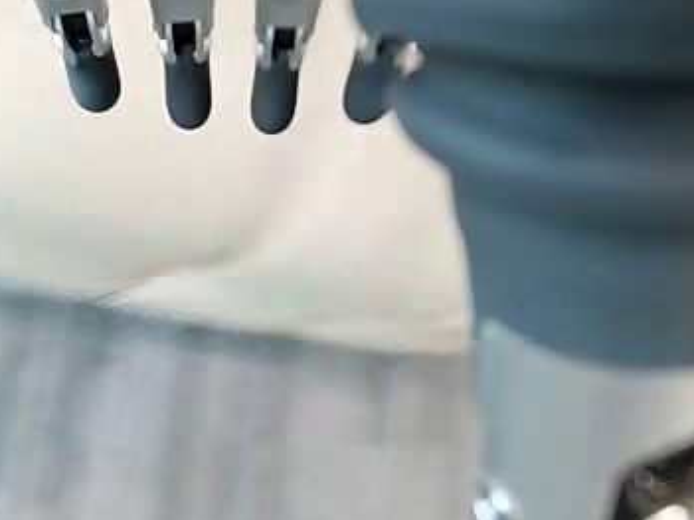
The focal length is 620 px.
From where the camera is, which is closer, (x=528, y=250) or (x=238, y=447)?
(x=528, y=250)

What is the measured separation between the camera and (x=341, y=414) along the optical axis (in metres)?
0.748

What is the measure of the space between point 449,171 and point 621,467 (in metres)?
0.035

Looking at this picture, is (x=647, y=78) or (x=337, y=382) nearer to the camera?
(x=647, y=78)

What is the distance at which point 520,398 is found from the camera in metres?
0.068

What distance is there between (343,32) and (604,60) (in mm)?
267

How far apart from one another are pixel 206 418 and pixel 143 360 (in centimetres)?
9.3

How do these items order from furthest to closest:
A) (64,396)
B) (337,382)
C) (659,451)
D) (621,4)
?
(337,382) → (64,396) → (659,451) → (621,4)

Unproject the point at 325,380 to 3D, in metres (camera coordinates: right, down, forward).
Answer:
(-0.028, 0.141, 0.736)

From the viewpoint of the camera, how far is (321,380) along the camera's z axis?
73.2 centimetres

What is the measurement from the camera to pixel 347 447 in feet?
2.459

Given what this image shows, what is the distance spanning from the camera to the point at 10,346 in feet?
1.710

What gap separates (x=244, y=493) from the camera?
2.161 ft

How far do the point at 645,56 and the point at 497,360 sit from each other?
1.32 inches

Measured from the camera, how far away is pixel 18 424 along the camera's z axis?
0.523m

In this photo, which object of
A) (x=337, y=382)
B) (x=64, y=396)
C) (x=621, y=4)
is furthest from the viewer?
(x=337, y=382)

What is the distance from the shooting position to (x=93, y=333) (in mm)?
566

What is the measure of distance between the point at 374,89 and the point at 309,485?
0.648 metres

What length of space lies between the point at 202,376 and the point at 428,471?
0.346 m

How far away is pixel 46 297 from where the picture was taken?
541 millimetres

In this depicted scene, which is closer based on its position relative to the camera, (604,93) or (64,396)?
(604,93)

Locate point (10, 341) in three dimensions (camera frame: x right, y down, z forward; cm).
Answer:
(-29.5, 7.2, 52.1)

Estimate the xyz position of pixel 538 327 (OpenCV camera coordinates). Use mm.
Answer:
(18, 6, 61)
